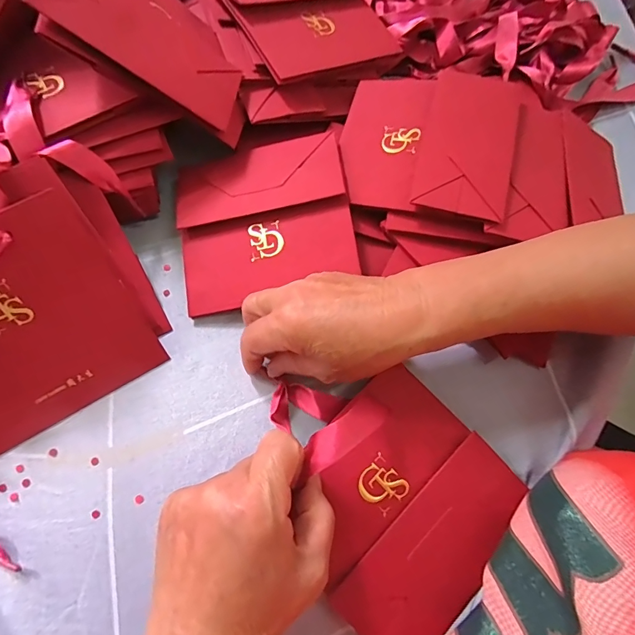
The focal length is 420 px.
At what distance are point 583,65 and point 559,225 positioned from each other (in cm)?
18.8

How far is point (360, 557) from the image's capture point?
24.9 cm

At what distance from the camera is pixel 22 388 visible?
0.289 m

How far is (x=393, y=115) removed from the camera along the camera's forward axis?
0.358 m

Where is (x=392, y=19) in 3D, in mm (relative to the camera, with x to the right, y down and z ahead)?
(77, -307, 428)

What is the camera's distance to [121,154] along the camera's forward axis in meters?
0.322

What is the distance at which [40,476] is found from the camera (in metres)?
0.293

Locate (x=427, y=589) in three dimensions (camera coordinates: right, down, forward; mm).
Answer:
(67, 165, 252)

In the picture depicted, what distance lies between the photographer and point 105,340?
301mm

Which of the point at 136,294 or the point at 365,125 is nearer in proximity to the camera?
the point at 136,294

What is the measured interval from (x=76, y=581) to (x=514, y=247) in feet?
1.147

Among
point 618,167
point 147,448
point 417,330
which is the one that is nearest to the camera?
point 417,330

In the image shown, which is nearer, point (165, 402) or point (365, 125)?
point (165, 402)

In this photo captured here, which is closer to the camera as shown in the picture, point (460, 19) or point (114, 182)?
point (114, 182)

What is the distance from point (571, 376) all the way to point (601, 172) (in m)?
0.195

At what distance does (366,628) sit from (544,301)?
0.714 ft

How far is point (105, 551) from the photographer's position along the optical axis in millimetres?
274

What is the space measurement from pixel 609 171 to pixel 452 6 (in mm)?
224

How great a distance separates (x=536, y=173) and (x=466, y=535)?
0.271m

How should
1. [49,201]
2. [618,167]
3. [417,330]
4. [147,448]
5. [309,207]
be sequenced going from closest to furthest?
1. [417,330]
2. [49,201]
3. [147,448]
4. [309,207]
5. [618,167]

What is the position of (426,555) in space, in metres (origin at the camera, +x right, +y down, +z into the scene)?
(0.067, 0.146, 0.256)

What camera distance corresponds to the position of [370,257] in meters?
0.331

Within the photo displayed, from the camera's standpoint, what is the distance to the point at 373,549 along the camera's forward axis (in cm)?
25.4
